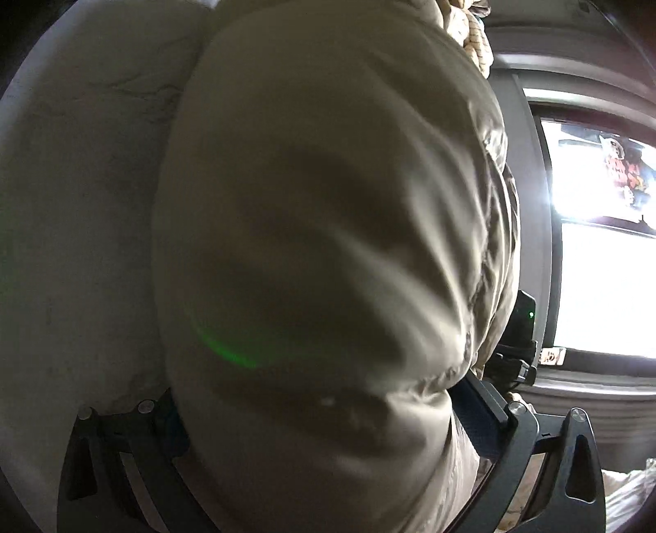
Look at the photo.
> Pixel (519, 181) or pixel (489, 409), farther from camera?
pixel (519, 181)
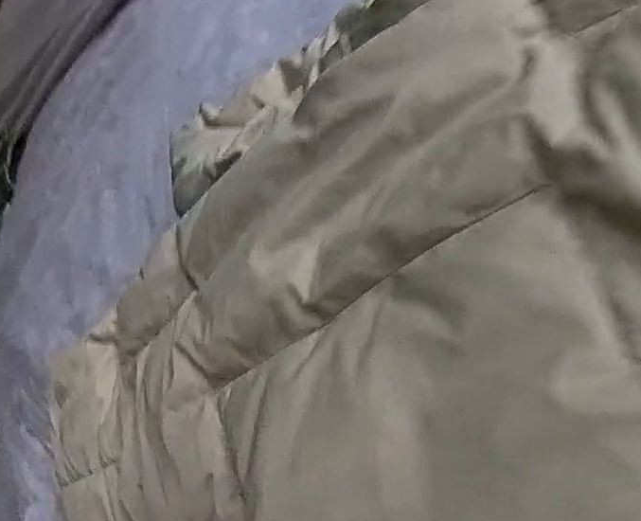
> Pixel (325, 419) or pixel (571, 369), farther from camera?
pixel (325, 419)
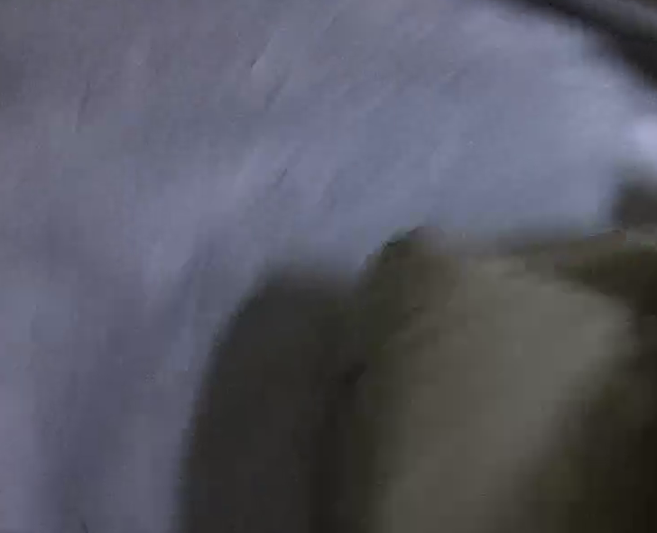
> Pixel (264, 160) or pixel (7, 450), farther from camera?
pixel (264, 160)
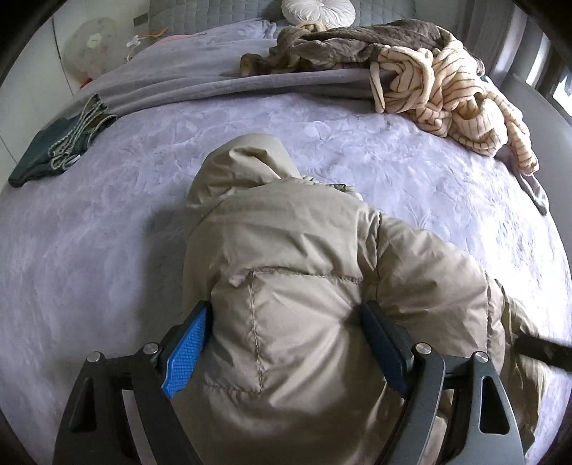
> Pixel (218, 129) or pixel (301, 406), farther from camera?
pixel (218, 129)
